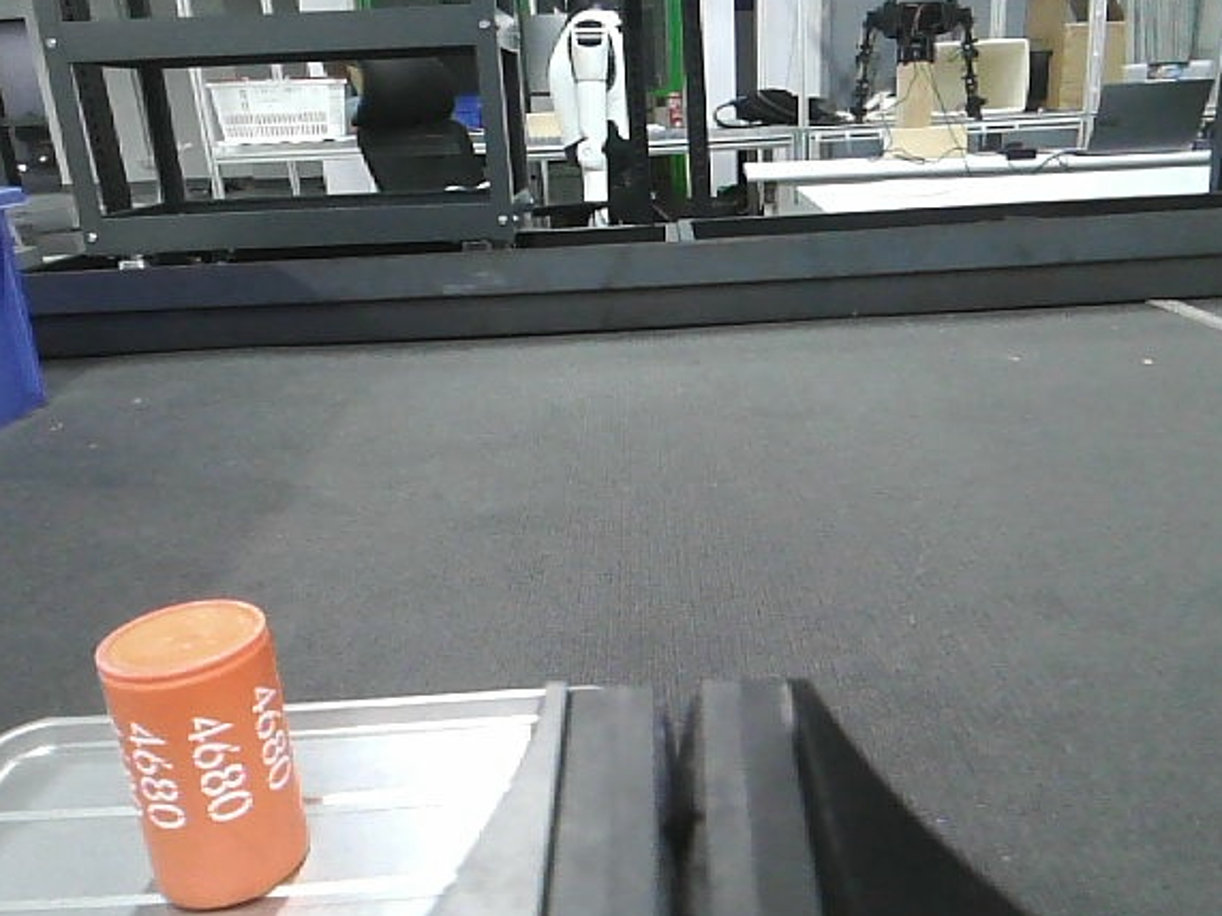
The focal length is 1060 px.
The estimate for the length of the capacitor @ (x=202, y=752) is 90 millimeters.
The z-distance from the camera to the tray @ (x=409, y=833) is 342 millimeters.
